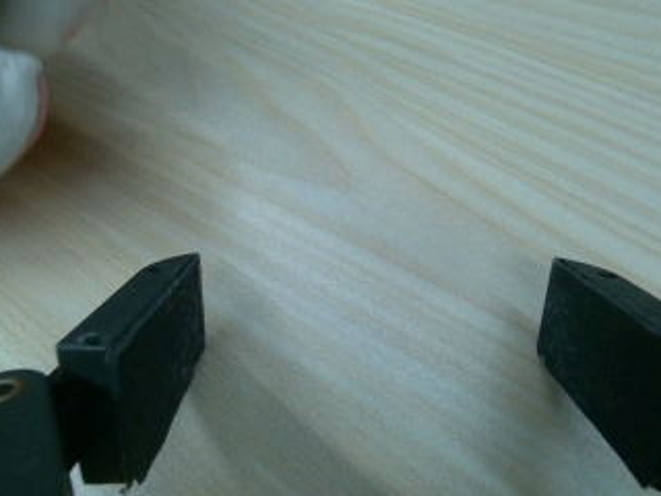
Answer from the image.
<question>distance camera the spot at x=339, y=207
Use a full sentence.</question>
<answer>Seen from the camera, the spot at x=339, y=207 lies at a depth of 122 millimetres.</answer>
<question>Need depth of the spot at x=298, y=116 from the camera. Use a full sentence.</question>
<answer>From the lens, the spot at x=298, y=116 is about 138 millimetres away.</answer>
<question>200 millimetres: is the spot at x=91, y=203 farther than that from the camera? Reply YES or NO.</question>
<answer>NO</answer>
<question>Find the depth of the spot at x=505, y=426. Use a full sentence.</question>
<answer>The depth at the spot at x=505, y=426 is 96 millimetres.</answer>
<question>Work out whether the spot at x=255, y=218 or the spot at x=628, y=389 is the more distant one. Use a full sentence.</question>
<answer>Of the spot at x=255, y=218 and the spot at x=628, y=389, the more remote from the camera is the spot at x=255, y=218.</answer>
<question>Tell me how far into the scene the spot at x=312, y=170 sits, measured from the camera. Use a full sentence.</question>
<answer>From the viewpoint of this photo, the spot at x=312, y=170 is 128 millimetres away.</answer>
